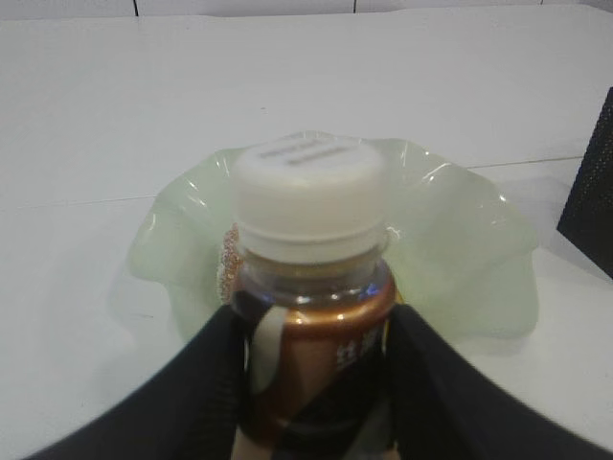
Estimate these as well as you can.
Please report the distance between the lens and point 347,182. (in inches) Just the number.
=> 3.8
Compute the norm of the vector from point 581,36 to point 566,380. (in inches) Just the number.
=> 28.2
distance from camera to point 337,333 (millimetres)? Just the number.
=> 97
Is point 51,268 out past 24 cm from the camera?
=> yes
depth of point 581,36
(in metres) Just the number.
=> 0.773
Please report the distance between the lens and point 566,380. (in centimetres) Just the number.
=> 24.9
